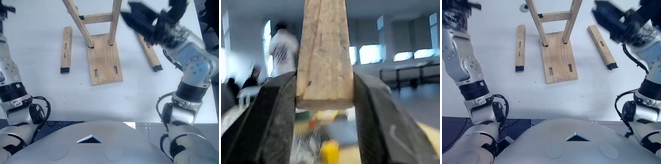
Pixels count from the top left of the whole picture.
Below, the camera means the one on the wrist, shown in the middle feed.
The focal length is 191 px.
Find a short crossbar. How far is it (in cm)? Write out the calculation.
Pixel: (324, 18)
Edges: (302, 32), (348, 32)
Span in pixels = 348 − 302 = 46 px
True span ≈ 2.8 cm
Depth = focal length × true span ÷ span in pixels = 191 × 2.8 ÷ 46 = 11.6 cm
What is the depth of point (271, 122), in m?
0.061
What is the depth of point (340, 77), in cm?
9.8
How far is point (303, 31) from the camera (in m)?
0.115
